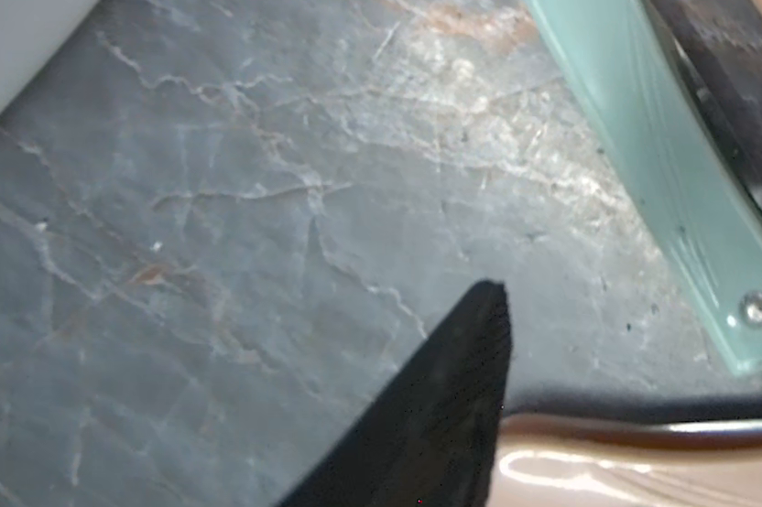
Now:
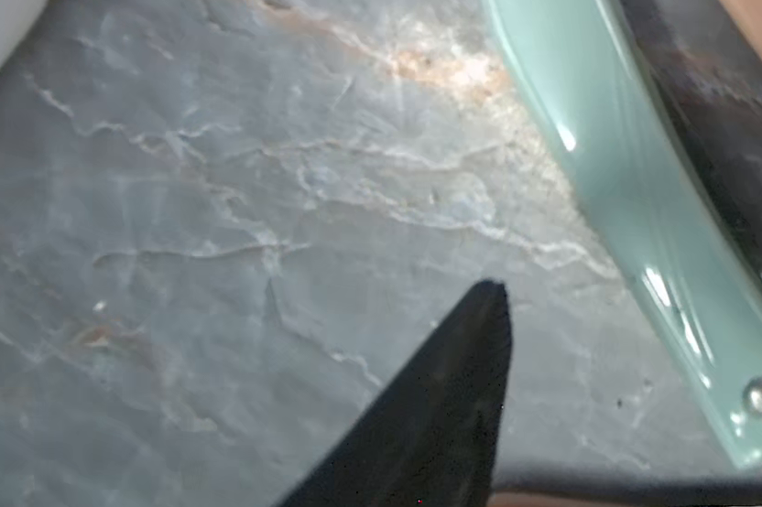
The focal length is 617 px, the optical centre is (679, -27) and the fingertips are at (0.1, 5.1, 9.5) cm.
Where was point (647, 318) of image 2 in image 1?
[656, 241]
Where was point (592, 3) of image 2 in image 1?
out of view
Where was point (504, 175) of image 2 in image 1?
[527, 117]
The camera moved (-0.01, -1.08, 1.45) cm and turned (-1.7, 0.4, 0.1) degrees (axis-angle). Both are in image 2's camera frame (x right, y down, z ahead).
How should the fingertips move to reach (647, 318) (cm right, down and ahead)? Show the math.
In image 1: (656, 241)
Lens distortion: small
With the camera's turn undone = (656, 241) rotated by (1.7, -0.4, -0.1) degrees = (652, 220)
Disparity in y = 220 - 318 = -98 px
Pixels from centre = 220 - (-27) = 247 px
Depth = (focal length * move down - pixels from centre * move ahead) / disparity = (617 * (-1.08) - 247 * 1.45) / (-98) = (-666.36 - 358.15) / (-98) = -1024.51 / (-98) = 10.5 cm
Right of the camera ~ -0.5 cm
Down from the camera ~ 5.5 cm
Offset = (right, down, depth) - fingertips = (-0.5, 5.5, 10.5) - (0.1, 5.1, 9.5) = (-0.6, 0.4, 1.0) cm
If I closed now, would that point be between the fingertips? maybe
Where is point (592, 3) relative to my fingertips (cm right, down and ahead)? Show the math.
In image 1: out of view, so can't triangulate
Depth by eye ~ 9.9 cm
Right of the camera = (x - centre x) * depth / focal length = (592 - 679) * 9.9 / 617 = -1.4 cm
Down from the camera = (y - centre y) * depth / focal length = (3 - (-27)) * 9.9 / 617 = 0.5 cm
Offset = (right, down, depth) - fingertips = (-1.4, 0.5, 9.9) - (0.1, 5.1, 9.5) = (-1.5, -4.6, 0.4) cm
If I closed now, would that point be between the fingertips? no
